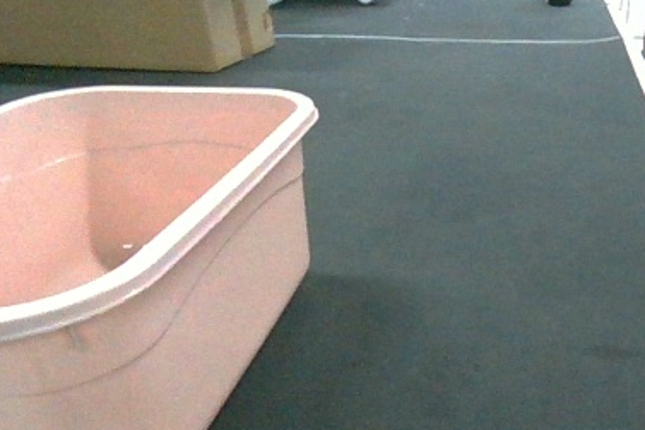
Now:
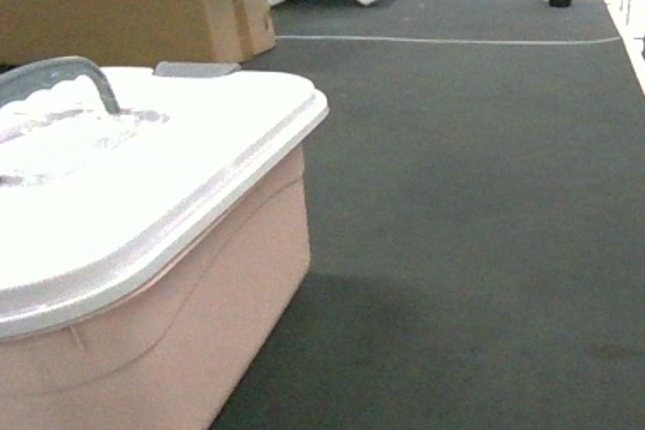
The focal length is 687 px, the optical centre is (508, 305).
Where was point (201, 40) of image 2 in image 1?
[199, 39]
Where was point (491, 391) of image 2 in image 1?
[492, 391]
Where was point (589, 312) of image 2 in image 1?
[589, 312]
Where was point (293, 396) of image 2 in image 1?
[292, 396]
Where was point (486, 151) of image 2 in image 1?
[486, 150]
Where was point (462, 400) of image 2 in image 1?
[462, 400]
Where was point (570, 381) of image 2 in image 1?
[571, 381]
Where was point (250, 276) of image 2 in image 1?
[249, 276]
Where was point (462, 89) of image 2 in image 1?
[462, 89]
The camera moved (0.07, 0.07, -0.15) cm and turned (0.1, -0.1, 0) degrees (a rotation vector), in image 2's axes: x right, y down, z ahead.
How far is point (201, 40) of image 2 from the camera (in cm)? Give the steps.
Same point in image 1: (199, 39)
Lens distortion: small
Without the rotation = (199, 39) rotated by (-0.1, 0.1, 0) degrees = (201, 41)
Shift in y = 41 − 40 = 1 px, too small to triangulate
Estimated depth ≈ 118.5 cm
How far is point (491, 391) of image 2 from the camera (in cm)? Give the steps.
Same point in image 1: (492, 391)
Lens distortion: small
Without the rotation = (492, 391) rotated by (-0.1, 0.1, 0) degrees = (493, 392)
Shift in x = 493 − 491 = 2 px, too small to triangulate
Estimated depth ≈ 45.4 cm
